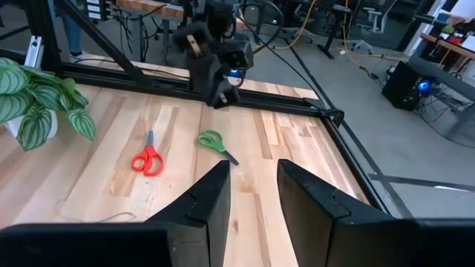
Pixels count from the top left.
(1) How far to go forward till I'm level with the leafy green plant @ <37, 104>?
A) 27.0 centimeters
B) 222.9 centimeters
C) 110.3 centimeters
D) 54.6 centimeters
Solution: A
(2) Before grasping the leafy green plant @ <37, 104>, should you move the gripper right?
A) Yes
B) No
Solution: B
